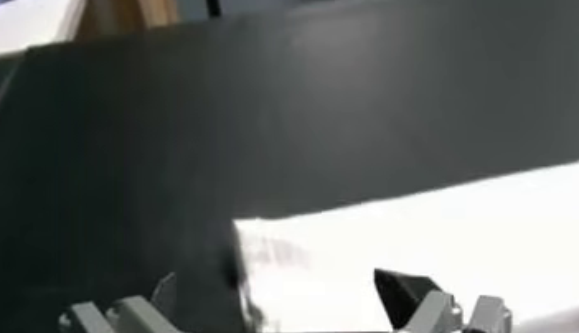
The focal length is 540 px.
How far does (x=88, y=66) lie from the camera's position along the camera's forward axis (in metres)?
0.561

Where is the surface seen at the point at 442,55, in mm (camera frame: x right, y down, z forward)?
(143, -105, 516)

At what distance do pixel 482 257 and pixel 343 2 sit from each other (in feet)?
1.279

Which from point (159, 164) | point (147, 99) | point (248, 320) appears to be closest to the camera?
point (248, 320)

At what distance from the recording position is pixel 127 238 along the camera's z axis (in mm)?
368

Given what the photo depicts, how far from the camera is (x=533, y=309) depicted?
29.5 cm

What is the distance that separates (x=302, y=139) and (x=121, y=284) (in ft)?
0.592

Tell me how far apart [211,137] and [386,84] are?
0.532 feet

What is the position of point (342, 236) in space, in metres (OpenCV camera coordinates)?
(0.033, 0.044, 0.346)

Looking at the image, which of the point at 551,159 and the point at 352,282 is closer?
the point at 352,282

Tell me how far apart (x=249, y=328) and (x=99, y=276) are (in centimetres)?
10.9

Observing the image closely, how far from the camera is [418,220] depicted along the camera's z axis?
35.2 centimetres

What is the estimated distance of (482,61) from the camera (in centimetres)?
50.2

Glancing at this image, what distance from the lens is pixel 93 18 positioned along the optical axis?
116.3 centimetres

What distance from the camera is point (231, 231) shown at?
366 mm

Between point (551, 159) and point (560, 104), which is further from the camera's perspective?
point (560, 104)

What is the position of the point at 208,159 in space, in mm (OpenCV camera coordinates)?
(-64, -6, 426)

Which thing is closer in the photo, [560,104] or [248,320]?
[248,320]

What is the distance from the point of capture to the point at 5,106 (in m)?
0.514

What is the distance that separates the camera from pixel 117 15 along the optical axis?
1.146 metres

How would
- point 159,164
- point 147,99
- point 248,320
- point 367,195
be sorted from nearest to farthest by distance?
1. point 248,320
2. point 367,195
3. point 159,164
4. point 147,99

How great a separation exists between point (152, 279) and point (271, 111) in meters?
0.190

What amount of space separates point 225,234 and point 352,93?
0.188 meters
